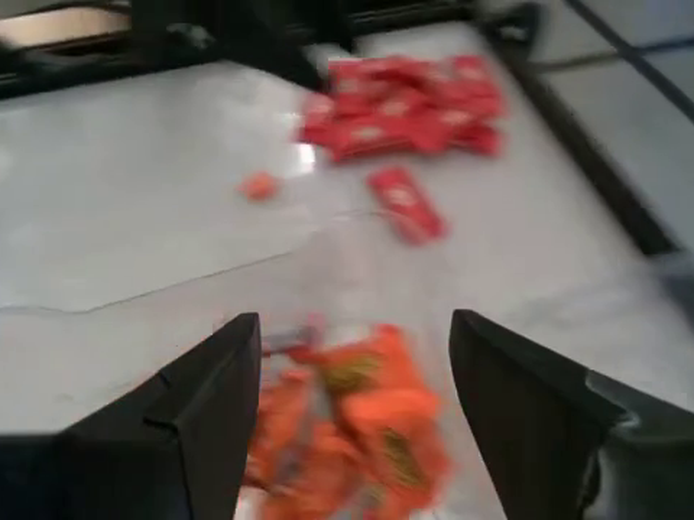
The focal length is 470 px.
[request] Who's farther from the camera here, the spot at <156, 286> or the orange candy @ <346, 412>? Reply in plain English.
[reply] Out of the spot at <156, 286> and the orange candy @ <346, 412>, the one further from the camera is the spot at <156, 286>.
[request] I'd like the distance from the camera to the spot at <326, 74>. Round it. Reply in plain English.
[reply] The spot at <326, 74> has a depth from the camera of 26 centimeters.
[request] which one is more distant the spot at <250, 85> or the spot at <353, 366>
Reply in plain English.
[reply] Checking the spot at <250, 85> against the spot at <353, 366>, the farther from the camera turns out to be the spot at <250, 85>.
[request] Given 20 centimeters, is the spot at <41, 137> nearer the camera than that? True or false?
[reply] False.
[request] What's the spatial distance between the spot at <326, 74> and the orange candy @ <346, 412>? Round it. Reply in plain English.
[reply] The distance from the spot at <326, 74> to the orange candy @ <346, 412> is 19 centimeters.
